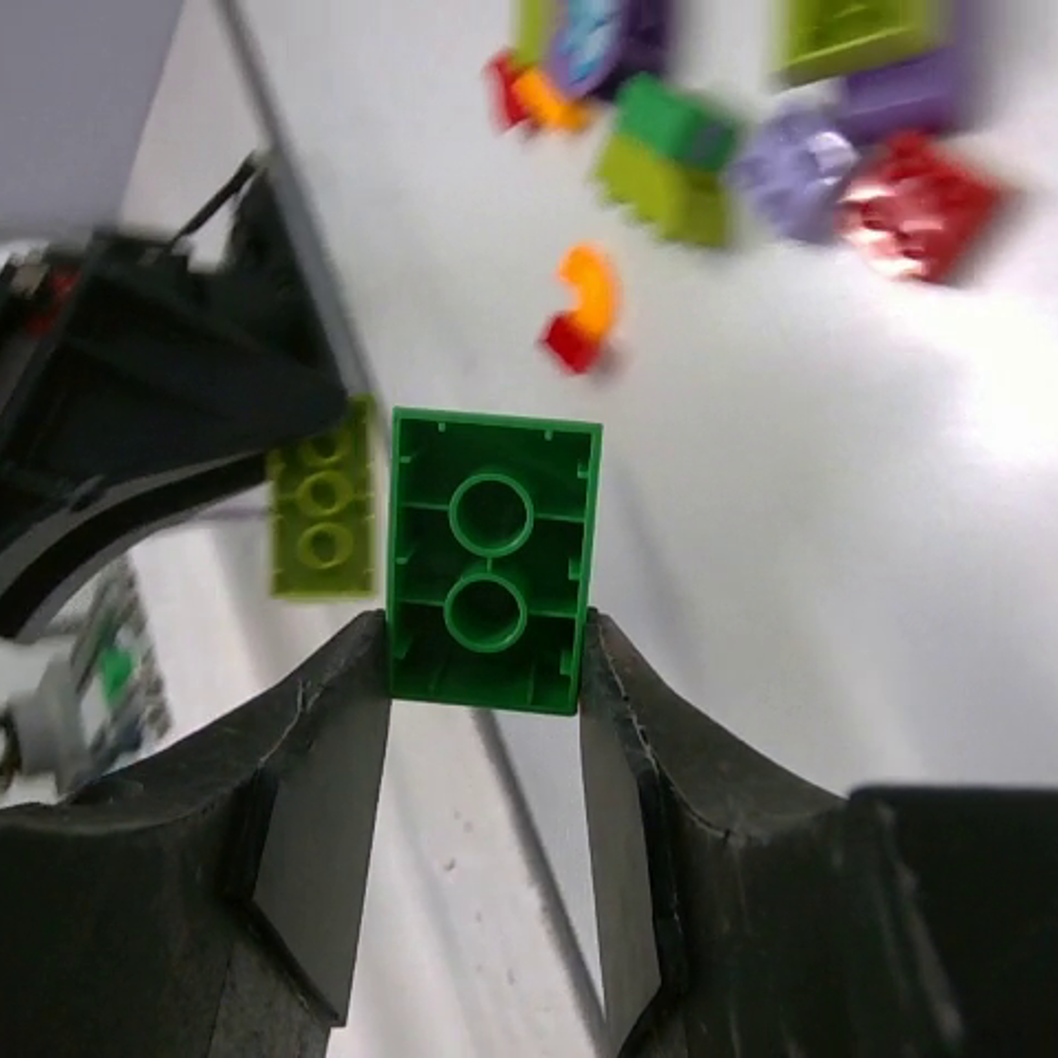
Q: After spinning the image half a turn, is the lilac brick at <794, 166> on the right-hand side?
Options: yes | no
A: no
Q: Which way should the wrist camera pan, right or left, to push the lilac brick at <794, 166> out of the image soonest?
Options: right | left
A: left
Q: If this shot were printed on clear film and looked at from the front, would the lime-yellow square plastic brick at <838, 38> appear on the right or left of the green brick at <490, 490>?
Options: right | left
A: right
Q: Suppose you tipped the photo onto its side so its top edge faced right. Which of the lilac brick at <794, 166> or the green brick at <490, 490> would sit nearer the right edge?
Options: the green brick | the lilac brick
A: the lilac brick
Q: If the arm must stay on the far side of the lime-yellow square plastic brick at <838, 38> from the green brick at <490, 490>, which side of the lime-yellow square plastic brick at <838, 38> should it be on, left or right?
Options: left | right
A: right
